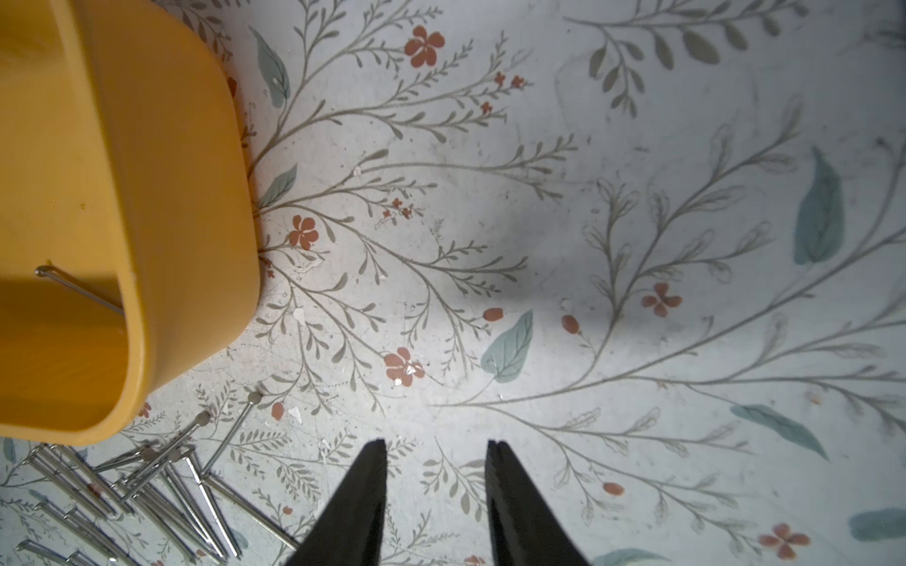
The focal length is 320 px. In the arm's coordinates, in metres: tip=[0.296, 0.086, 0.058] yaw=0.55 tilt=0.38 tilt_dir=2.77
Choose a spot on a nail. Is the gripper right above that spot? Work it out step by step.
Nail: pixel (253, 402)
Spot straight below the gripper: (468, 376)
Error right in the image ≈ -0.120 m
Error up in the image ≈ -0.030 m
Image right, in the arm's axes = (cos(yaw), sin(yaw)) = (cos(0.55), sin(0.55)) = (0.853, 0.523)
Image up, in the arm's axes = (-sin(yaw), cos(yaw)) = (-0.523, 0.853)
Move = error right × image right + error up × image up = -0.120 × (0.853, 0.523) + (-0.030) × (-0.523, 0.853) = (-0.087, -0.088) m
Goal = tip + move = (0.296, 0.086) + (-0.087, -0.088) = (0.209, -0.002) m
Length of the move = √((-0.087)² + (-0.088)²) = 0.124 m
Lined up (within 0.02 m)? 0.124 ≥ 0.02, so no
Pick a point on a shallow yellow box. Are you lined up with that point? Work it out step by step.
Shallow yellow box: pixel (127, 205)
Spot straight below the gripper: (468, 376)
Error right in the image ≈ -0.086 m
Error up in the image ≈ 0.068 m
Image right, in the arm's axes = (cos(yaw), sin(yaw)) = (cos(0.55), sin(0.55)) = (0.853, 0.523)
Image up, in the arm's axes = (-sin(yaw), cos(yaw)) = (-0.523, 0.853)
Move = error right × image right + error up × image up = -0.086 × (0.853, 0.523) + 0.068 × (-0.523, 0.853) = (-0.109, 0.013) m
Goal = tip + move = (0.296, 0.086) + (-0.109, 0.013) = (0.187, 0.099) m
Length of the move = √((-0.109)² + 0.013²) = 0.110 m
Lined up (within 0.02 m)? 0.110 ≥ 0.02, so no
